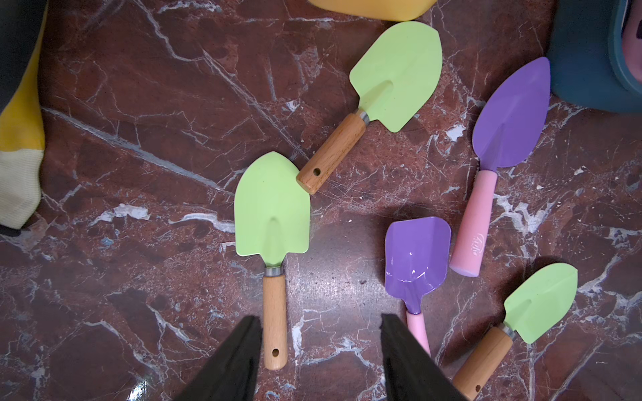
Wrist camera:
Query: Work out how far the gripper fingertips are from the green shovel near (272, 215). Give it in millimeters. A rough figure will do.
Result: 145 millimetres
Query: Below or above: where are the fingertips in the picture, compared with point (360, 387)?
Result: above
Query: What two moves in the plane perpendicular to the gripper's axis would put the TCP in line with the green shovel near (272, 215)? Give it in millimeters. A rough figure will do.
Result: left: 47 millimetres, then down: 29 millimetres
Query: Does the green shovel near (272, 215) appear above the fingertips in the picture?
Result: yes
